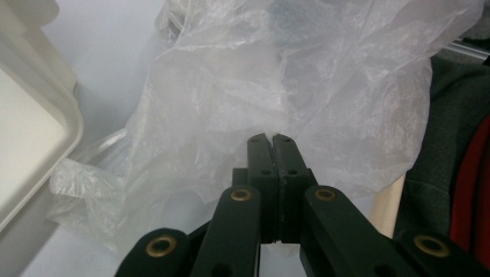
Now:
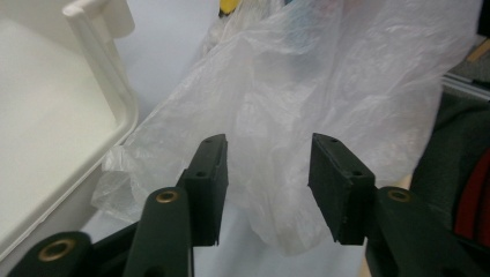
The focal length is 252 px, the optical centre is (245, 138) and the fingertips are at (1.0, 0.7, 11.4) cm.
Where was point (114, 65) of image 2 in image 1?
[37, 65]
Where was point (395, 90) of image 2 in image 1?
[387, 73]
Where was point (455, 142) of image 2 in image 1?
[452, 114]
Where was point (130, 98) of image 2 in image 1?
[66, 103]
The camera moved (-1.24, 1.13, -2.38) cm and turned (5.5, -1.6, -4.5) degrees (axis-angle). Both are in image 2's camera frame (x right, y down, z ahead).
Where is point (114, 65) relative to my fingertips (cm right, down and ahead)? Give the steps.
Same point in image 1: (37, 65)
Lens distortion: small
With the camera's turn undone = (37, 65) rotated by (-5.5, 1.6, 4.5) degrees = (59, 77)
Parallax in x = 59 − 114 = -55 px
Pixels from centre = 59 − 245 = -186 px
Depth = (focal length × move right − pixels from centre × move ahead) / parallax = (252 × (-1.24) − (-186) × (-2.38)) / (-55) = (-312.48 − 442.68) / (-55) = -755.16 / (-55) = 13.7 cm
Right of the camera = (x − centre x) × depth / focal length = (114 − 245) × 13.7 / 252 = -7.1 cm
Down from the camera = (y − centre y) × depth / focal length = (65 − 138) × 13.7 / 252 = -4.0 cm
Offset = (right, down, depth) − fingertips = (-7.1, -4.0, 13.7) − (1.0, 0.7, 11.4) = (-8.1, -4.7, 2.3) cm
If I closed now, would that point be between the fingertips? no
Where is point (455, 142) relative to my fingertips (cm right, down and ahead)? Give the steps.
Same point in image 1: (452, 114)
Lens distortion: small
With the camera's turn undone = (452, 114) rotated by (-5.5, 1.6, 4.5) degrees = (464, 155)
Parallax in y = 155 − 142 = 13 px
Pixels from centre = 155 − 138 = 17 px
Depth = (focal length × move down − pixels from centre × move ahead) / parallax = (252 × 1.13 − 17 × (-2.38)) / 13 = (284.76 − (-40.46)) / 13 = 325.22 / 13 = 25.0 cm
Right of the camera ≈ 21.2 cm
Down from the camera ≈ 0.4 cm
Offset = (right, down, depth) − fingertips = (21.2, 0.4, 25.0) − (1.0, 0.7, 11.4) = (20.2, -0.3, 13.6) cm
If I closed now, would that point be between the fingertips? no
